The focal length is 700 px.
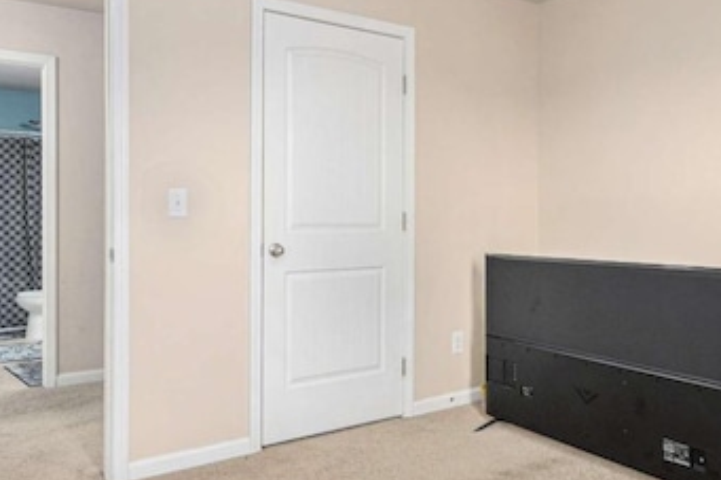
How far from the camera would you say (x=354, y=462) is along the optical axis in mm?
2990

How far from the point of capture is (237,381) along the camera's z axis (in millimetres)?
3136

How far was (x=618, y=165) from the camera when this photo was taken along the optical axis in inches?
146

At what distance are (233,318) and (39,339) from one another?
364 centimetres

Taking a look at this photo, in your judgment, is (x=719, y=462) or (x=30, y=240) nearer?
(x=719, y=462)

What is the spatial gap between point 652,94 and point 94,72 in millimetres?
3428

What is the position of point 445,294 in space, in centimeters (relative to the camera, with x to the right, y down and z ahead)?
(47, 30, 381)

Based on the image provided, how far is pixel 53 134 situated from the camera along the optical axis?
454 cm

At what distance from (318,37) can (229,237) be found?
105cm

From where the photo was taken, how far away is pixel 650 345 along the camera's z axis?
260cm

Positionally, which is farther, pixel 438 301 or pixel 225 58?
pixel 438 301

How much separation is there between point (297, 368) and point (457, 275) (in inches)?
42.4

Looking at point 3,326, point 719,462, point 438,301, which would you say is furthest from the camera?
point 3,326

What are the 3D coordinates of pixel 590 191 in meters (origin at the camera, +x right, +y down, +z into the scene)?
(1.29, -0.27, 3.86)

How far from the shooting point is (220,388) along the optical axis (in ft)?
10.1

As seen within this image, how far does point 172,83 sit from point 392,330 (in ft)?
5.25

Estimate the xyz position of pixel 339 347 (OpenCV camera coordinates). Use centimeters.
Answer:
(-10, 53, 344)

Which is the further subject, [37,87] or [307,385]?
[37,87]

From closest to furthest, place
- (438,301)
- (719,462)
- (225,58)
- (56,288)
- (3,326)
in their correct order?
(719,462) < (225,58) < (438,301) < (56,288) < (3,326)

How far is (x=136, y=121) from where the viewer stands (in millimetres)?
2883

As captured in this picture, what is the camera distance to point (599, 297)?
2836 mm

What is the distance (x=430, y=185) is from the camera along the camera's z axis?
3.73 m

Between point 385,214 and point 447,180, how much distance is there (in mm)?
446
